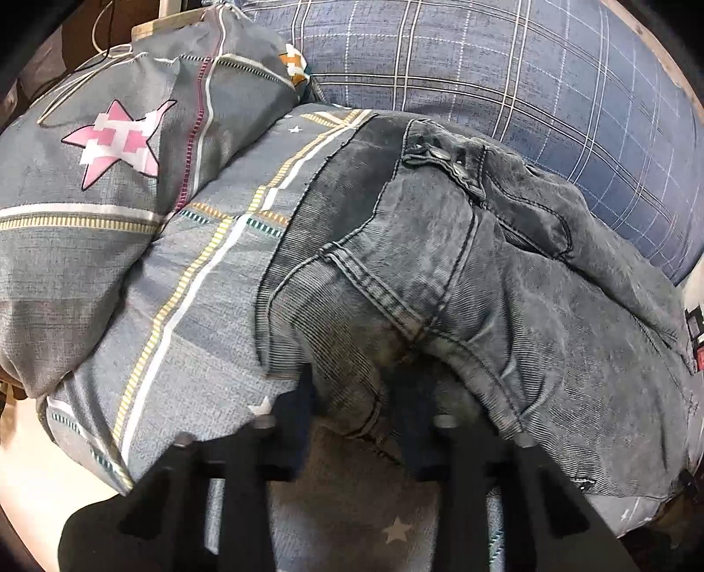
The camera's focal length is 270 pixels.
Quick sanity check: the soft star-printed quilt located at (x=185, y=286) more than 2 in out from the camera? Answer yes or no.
yes
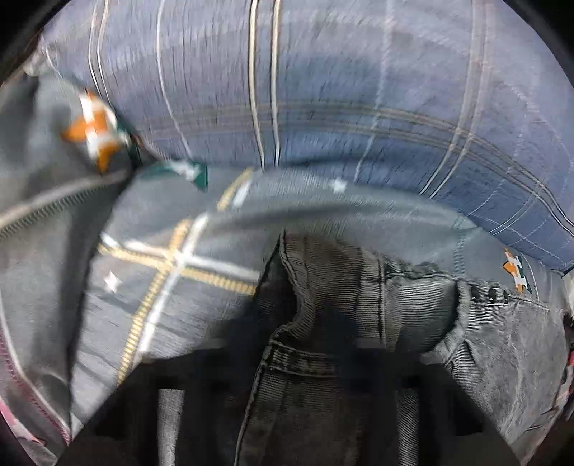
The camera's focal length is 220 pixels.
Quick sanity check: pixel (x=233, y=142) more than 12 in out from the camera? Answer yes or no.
no
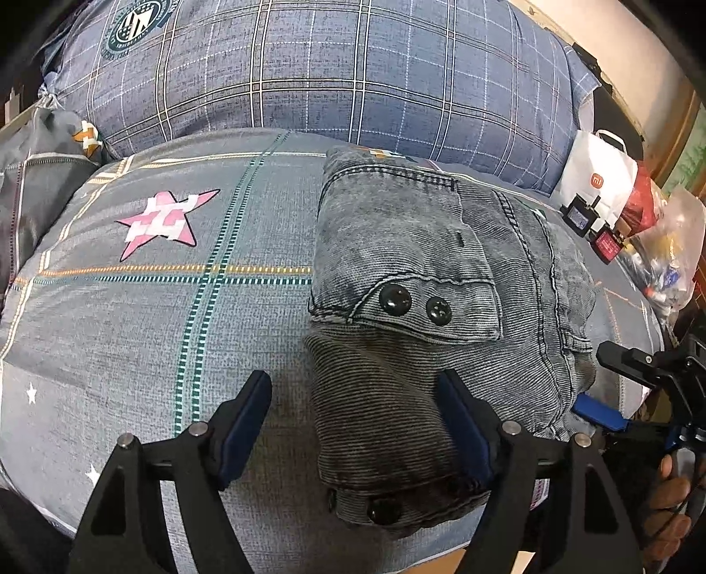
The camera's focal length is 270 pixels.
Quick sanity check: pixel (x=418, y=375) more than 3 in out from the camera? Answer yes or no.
yes
